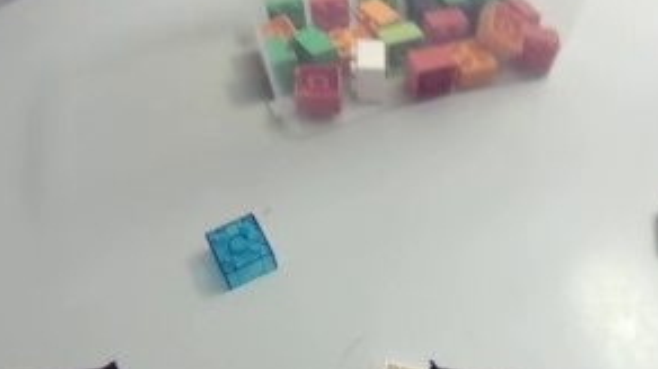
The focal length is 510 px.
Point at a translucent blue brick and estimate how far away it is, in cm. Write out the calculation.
Pixel: (244, 259)
Opposite edges: (227, 223), (255, 277)
Span in pixels = √((255 − 227)² + (277 − 223)²) = 61 px
True span ≈ 3.6 cm
Distance = focal length × true span ÷ span in pixels = 510 × 3.6 ÷ 61 = 30.1 cm
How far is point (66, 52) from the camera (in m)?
0.453
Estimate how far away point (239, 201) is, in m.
0.332
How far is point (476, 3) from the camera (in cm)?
27.5
